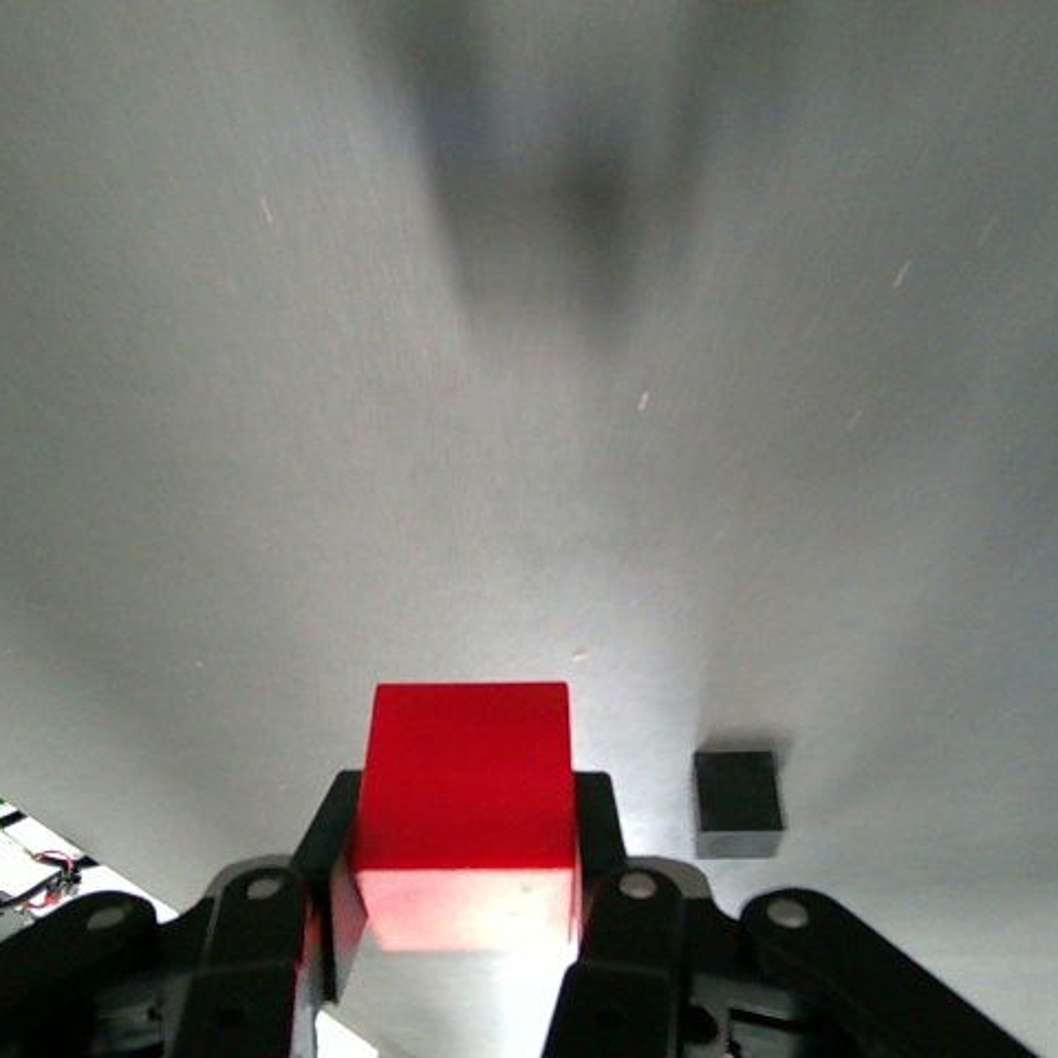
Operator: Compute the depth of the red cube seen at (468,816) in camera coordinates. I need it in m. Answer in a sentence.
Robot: Measured from the camera, the red cube seen at (468,816) is 0.132 meters away.
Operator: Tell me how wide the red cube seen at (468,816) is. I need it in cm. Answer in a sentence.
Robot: The span of the red cube seen at (468,816) from edge to edge is 3.3 centimeters.
